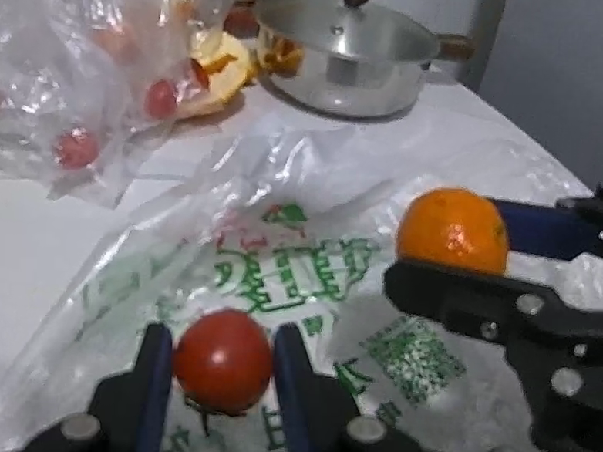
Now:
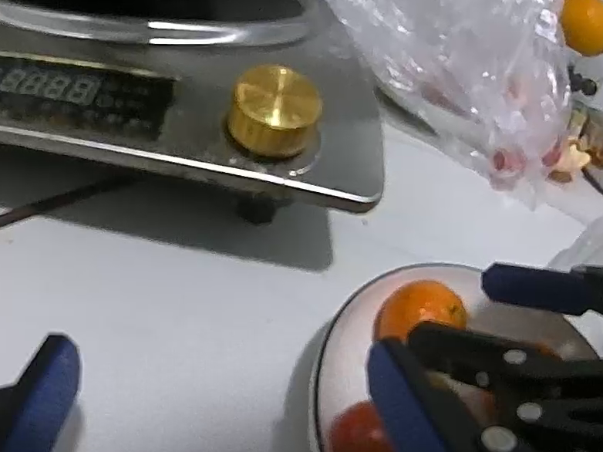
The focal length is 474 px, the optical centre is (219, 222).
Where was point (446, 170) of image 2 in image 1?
out of view
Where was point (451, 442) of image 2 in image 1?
on the gripper
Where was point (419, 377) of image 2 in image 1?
on the gripper
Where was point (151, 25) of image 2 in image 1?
out of view
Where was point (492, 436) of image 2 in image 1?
on the gripper
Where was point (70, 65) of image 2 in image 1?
out of view
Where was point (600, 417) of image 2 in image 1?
on the gripper
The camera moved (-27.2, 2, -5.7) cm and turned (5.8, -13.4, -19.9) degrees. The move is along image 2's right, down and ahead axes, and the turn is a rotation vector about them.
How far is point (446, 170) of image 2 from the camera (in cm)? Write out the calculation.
In image 1: out of view, so can't triangulate
Depth by eye ≈ 37.2 cm
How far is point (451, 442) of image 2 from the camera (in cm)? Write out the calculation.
In image 1: it moves with the camera, so can't triangulate
Depth by eye ≈ 7.3 cm
